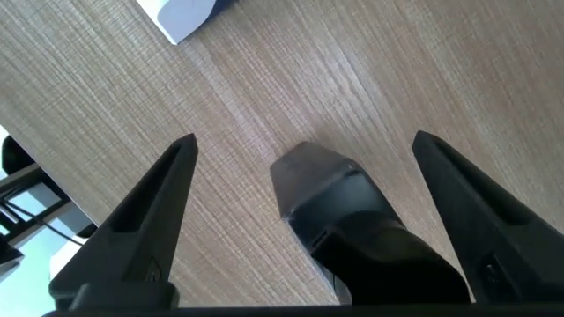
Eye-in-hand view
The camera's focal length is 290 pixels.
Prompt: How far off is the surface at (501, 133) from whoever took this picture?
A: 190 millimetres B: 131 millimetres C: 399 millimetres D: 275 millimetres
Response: A

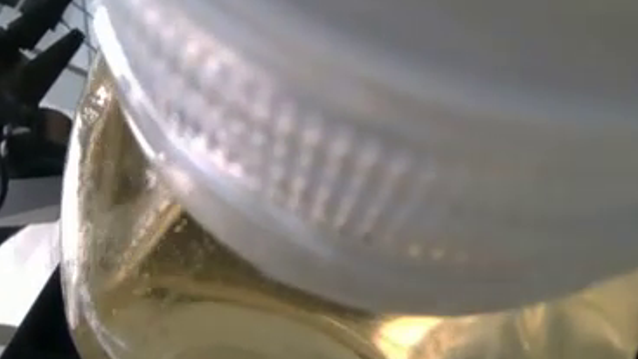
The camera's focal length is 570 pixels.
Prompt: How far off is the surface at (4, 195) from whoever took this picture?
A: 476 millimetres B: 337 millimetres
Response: A

